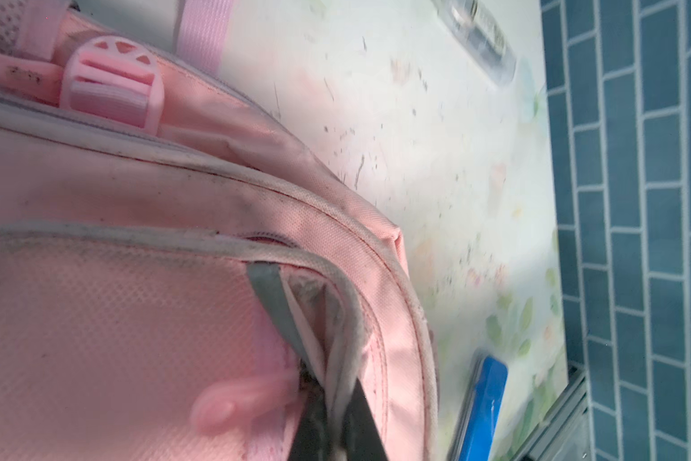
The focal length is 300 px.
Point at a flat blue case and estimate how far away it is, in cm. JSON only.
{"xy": [485, 403], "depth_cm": 35.4}
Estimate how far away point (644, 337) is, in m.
0.479
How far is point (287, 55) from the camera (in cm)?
23.1
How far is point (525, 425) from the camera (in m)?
0.447
